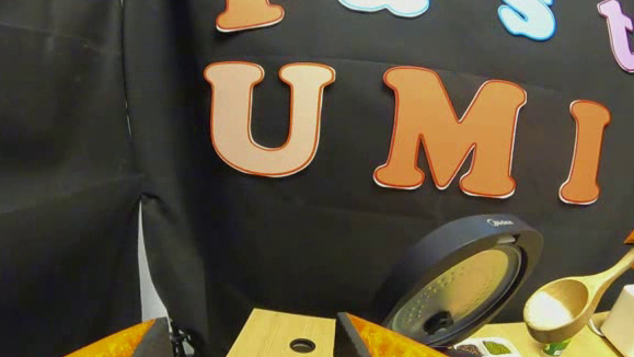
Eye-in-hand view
Comparing how far pixel (460, 333) and pixel (219, 146) are from the camera, the farther is pixel (219, 146).
Pixel (492, 240) and the dark rice cooker at (460, 285) are 9.7 centimeters apart.
A straight line from pixel (219, 146) to pixel (451, 77) would be 61.9 centimeters long.
